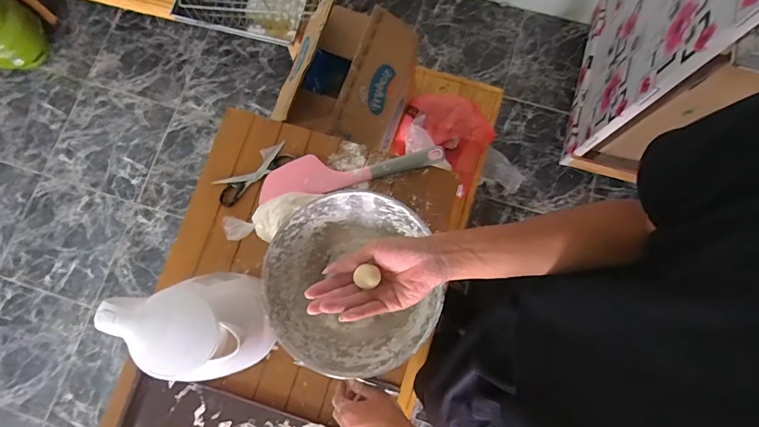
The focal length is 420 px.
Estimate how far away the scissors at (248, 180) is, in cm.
72.8
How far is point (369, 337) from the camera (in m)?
0.59
